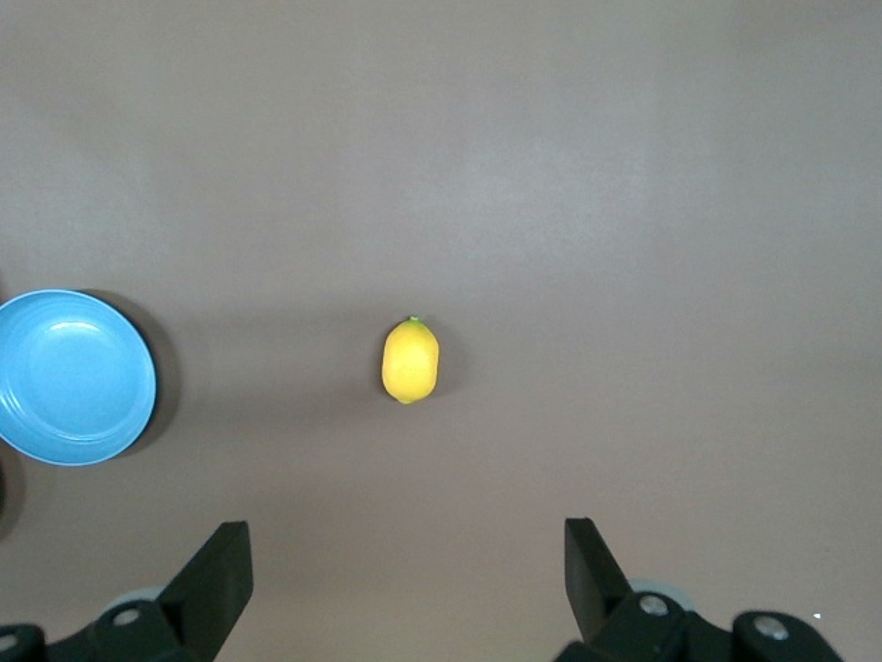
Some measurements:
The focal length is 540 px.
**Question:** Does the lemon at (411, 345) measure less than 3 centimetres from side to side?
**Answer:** no

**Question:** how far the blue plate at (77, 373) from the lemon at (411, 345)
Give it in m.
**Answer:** 0.383 metres

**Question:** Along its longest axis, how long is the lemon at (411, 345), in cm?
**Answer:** 9.4 centimetres

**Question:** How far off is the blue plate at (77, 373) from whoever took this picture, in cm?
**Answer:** 59.4 centimetres

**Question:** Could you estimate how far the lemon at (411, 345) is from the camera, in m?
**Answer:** 0.545 metres

